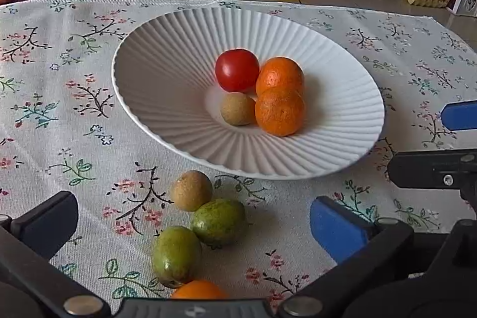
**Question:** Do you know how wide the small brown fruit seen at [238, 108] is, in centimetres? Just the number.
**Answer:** 2.5

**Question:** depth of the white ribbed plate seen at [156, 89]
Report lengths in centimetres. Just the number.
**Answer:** 27.3

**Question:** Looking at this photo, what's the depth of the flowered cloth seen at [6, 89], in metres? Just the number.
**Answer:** 0.293

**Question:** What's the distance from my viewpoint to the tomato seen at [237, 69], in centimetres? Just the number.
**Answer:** 29.6

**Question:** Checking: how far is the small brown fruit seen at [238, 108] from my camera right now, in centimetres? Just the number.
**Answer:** 27.2

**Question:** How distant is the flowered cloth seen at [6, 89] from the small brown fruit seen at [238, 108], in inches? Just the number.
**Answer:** 7.8

